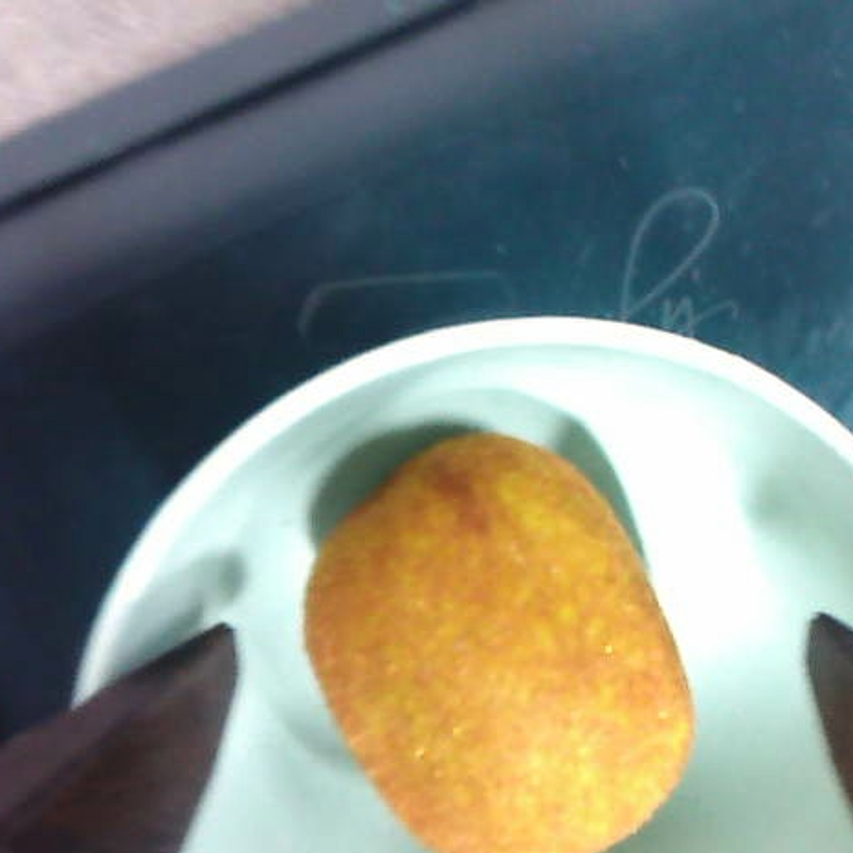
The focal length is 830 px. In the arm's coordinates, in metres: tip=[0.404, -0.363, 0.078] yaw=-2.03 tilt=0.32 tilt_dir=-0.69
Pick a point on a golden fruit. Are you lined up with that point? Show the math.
Golden fruit: at (496, 650)
Spot straight below the gripper: (532, 641)
Gap right in the image ~ -0.006 m
Gap up in the image ~ -0.002 m
Image right, in the arm's axes = (cos(yaw), sin(yaw)) = (cos(-2.03), sin(-2.03)) = (-0.443, -0.896)
Image up, in the arm's axes = (-sin(yaw), cos(yaw)) = (0.896, -0.443)
Move = gap right * image right + gap up * image up = -0.006 * (-0.443, -0.896) + (-0.002) * (0.896, -0.443) = (0.001, 0.006) m
New position = tip + move = (0.404, -0.363) + (0.001, 0.006) = (0.405, -0.357) m
Length of the move = sqrt(0.001**2 + 0.006**2) = 0.006 m
Lined up (within 0.02 m)? 0.006 < 0.02, so yes
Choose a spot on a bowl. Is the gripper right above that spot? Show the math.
Bowl: at (787, 532)
Spot straight below the gripper: (532, 641)
Gap right in the image ~ 0.048 m
Gap up in the image ~ 0.011 m
Image right, in the arm's axes = (cos(yaw), sin(yaw)) = (cos(-2.03), sin(-2.03)) = (-0.443, -0.896)
Image up, in the arm's axes = (-sin(yaw), cos(yaw)) = (0.896, -0.443)
Move = gap right * image right + gap up * image up = 0.048 * (-0.443, -0.896) + 0.011 * (0.896, -0.443) = (-0.011, -0.048) m
New position = tip + move = (0.404, -0.363) + (-0.011, -0.048) = (0.393, -0.411) m
Length of the move = sqrt((-0.011)**2 + (-0.048)**2) = 0.049 m
Lined up (within 0.02 m)? 0.049 >= 0.02, so no
